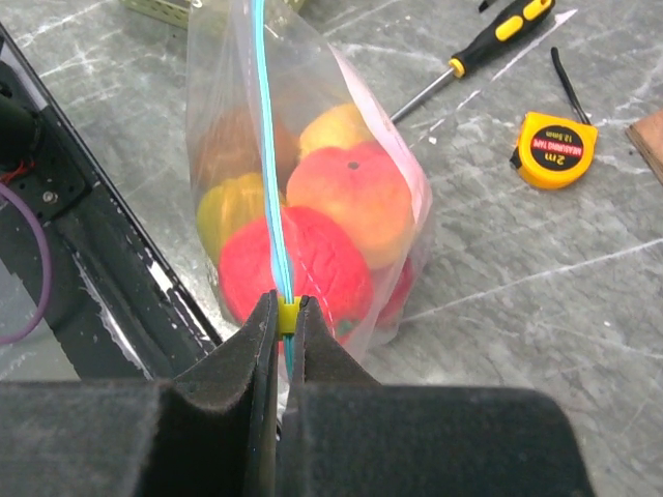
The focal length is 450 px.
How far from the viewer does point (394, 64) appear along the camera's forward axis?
0.420m

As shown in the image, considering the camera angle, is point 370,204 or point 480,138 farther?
point 480,138

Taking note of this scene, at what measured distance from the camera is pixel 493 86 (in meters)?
0.404

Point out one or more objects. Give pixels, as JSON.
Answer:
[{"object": "red fruit", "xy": [307, 259]}]

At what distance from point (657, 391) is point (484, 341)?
0.412 ft

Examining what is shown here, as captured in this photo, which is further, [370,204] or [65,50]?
[65,50]

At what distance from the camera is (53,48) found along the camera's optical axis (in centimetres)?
47.4

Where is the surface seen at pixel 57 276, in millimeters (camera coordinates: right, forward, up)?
(-261, 412, -27)

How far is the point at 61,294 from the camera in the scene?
409 mm

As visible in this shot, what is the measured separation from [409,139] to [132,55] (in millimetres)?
304

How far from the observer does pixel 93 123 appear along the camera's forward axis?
0.448m

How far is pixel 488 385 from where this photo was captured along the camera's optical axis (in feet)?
1.167

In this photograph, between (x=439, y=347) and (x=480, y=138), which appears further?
(x=480, y=138)

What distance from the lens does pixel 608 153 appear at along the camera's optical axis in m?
0.381

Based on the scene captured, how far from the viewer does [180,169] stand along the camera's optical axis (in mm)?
425

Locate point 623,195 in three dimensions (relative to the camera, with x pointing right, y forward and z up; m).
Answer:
(0.235, 0.372, 0.043)

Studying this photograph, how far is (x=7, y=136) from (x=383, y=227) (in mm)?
380

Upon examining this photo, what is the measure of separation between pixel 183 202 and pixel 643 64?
16.59 inches
